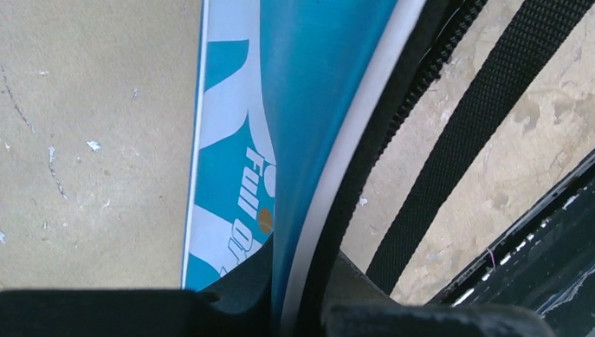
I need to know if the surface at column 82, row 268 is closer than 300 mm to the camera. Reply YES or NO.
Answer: YES.
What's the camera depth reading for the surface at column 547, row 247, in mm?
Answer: 275 mm.
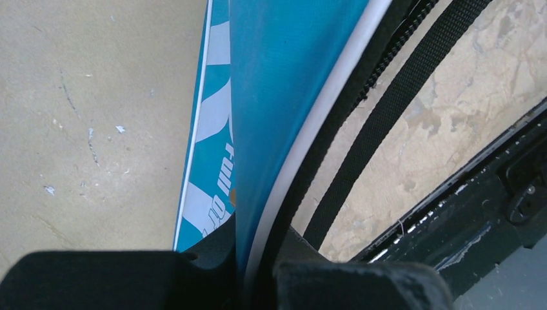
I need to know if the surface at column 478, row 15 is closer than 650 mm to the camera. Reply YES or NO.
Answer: YES.
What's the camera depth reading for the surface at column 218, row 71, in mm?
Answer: 207 mm.
